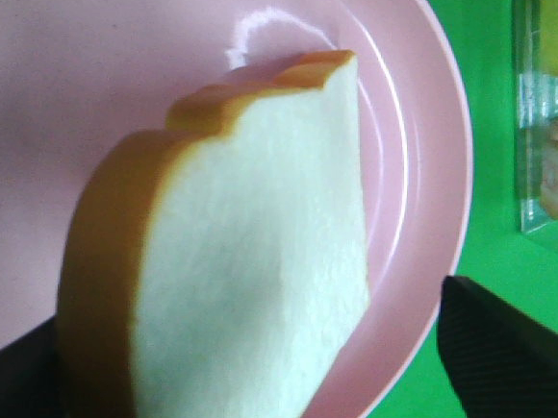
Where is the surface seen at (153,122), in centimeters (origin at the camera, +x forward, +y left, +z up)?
(15.1, 4.0, 2.8)

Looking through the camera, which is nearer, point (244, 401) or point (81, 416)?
point (81, 416)

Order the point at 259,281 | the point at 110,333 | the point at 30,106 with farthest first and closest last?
the point at 30,106 > the point at 259,281 > the point at 110,333

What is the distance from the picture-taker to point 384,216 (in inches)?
8.43

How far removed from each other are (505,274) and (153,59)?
0.783 feet

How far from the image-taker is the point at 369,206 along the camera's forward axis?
210mm

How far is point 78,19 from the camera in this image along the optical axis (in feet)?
0.43

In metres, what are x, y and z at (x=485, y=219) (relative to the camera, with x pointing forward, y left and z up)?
(0.264, -0.114, -0.006)

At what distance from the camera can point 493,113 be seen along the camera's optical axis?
0.799 ft

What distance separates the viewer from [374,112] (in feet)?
0.63

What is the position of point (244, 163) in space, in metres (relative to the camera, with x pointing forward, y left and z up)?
(0.094, 0.007, 0.009)

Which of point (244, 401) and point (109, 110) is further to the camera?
point (109, 110)

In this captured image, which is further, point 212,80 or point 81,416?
point 212,80

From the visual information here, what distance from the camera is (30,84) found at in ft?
0.43

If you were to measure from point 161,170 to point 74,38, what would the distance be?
0.268 ft

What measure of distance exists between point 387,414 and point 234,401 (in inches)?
7.45

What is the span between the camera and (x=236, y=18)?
153 mm

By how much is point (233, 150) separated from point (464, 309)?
6.1 cm

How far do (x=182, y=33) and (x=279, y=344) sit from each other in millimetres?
97

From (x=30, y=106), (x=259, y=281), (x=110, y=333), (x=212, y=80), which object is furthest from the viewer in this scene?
(x=212, y=80)

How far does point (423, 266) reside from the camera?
8.51 inches

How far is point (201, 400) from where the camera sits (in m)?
0.10

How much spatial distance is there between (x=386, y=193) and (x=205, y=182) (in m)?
0.14
